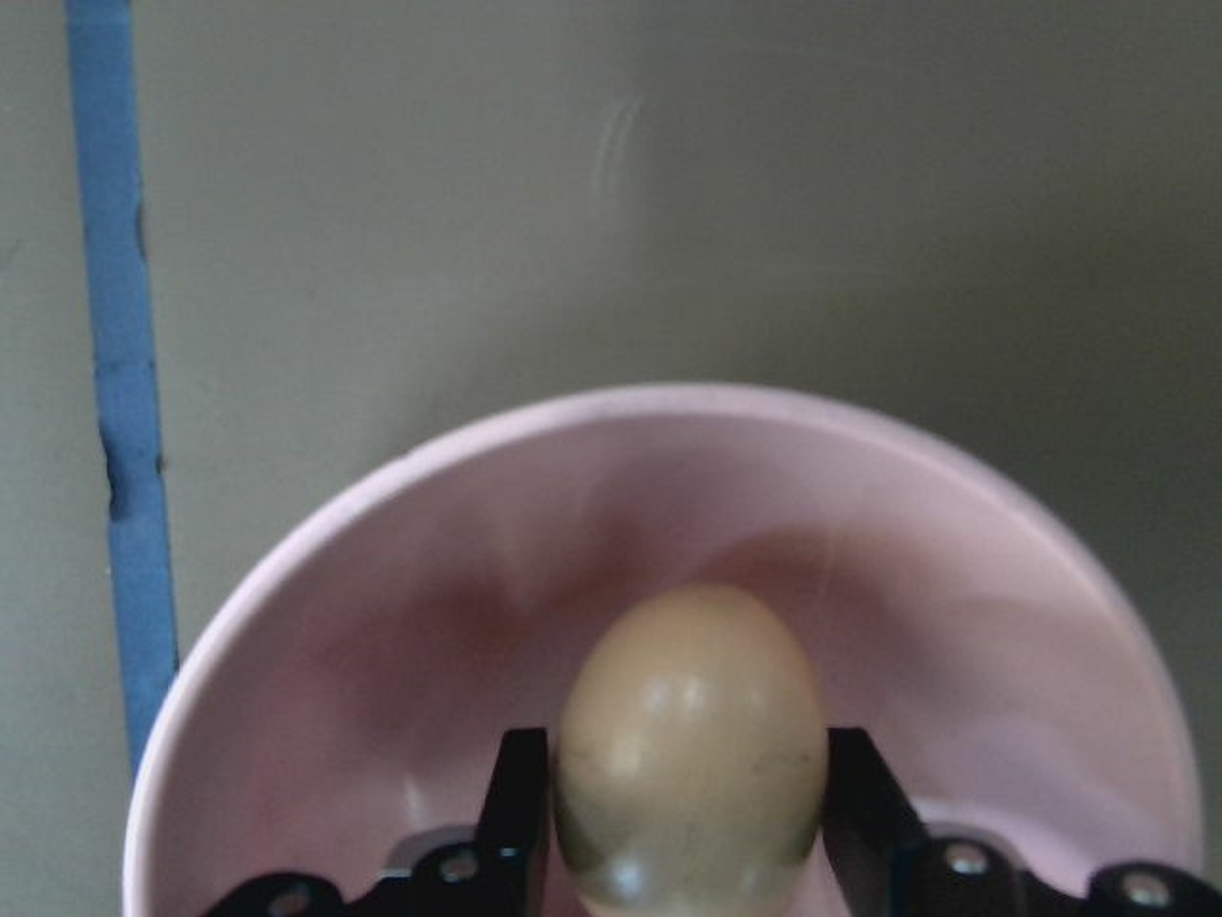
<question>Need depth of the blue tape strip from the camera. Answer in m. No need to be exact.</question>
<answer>approx. 0.14 m</answer>
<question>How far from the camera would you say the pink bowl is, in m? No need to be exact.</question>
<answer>approx. 0.13 m</answer>
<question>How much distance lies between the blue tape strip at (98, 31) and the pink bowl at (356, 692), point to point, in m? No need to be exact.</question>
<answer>approx. 0.11 m</answer>
